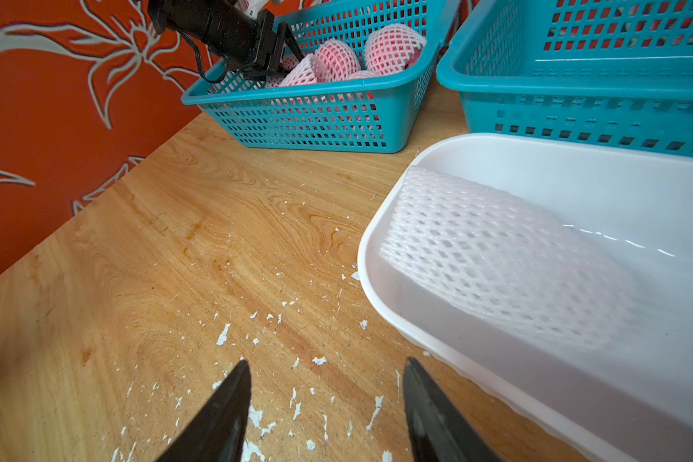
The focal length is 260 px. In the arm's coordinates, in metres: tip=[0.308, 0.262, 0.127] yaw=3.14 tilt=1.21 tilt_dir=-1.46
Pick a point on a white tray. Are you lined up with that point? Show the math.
White tray: pixel (619, 400)
Where the gripper would land if lowered vertically: (377, 418)
Gap right in the image ~ 0.138 m
Gap up in the image ~ 0.004 m
Image right, in the arm's axes = (cos(yaw), sin(yaw)) = (cos(3.14), sin(3.14)) = (-1.000, 0.002)
Image up, in the arm's axes = (-sin(yaw), cos(yaw)) = (-0.002, -1.000)
Move = gap right * image right + gap up * image up = 0.138 * (-1.000, 0.002) + 0.004 * (-0.002, -1.000) = (-0.138, -0.004) m
Goal = tip + move = (0.308, 0.262) + (-0.138, -0.004) = (0.170, 0.258) m
Length of the move = sqrt((-0.138)**2 + (-0.004)**2) = 0.138 m
Lined up (within 0.02 m)? 0.138 >= 0.02, so no
